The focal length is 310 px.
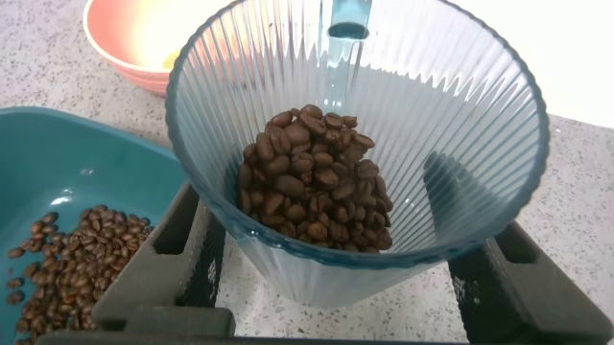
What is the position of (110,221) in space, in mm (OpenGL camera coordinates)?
(-163, -39, -260)

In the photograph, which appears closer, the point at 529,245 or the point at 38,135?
the point at 529,245

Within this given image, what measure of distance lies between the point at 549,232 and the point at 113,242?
410mm

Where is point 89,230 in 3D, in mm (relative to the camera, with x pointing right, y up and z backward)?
(-178, -45, -256)

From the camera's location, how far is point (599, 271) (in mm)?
302

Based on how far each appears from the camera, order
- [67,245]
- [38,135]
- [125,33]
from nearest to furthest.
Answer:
1. [38,135]
2. [67,245]
3. [125,33]

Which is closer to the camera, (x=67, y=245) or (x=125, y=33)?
(x=67, y=245)

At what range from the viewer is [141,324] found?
0.200ft

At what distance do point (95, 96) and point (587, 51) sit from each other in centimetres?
50.9

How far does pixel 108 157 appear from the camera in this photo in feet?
0.77

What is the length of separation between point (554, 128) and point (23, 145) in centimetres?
53.9

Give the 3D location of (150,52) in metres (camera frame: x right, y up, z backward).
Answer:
(-0.169, 0.135, -0.337)

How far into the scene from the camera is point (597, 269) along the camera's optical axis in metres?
0.30

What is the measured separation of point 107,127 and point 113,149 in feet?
0.06

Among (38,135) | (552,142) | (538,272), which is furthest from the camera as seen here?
(552,142)

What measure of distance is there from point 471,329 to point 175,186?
0.21 m

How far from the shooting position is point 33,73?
0.33 metres

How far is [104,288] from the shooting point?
236 mm

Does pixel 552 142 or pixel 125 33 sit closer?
pixel 125 33

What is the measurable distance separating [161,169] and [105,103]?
158 mm

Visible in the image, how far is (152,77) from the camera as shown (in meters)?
0.26

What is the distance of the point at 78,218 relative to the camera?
0.26m

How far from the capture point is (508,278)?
0.250 ft
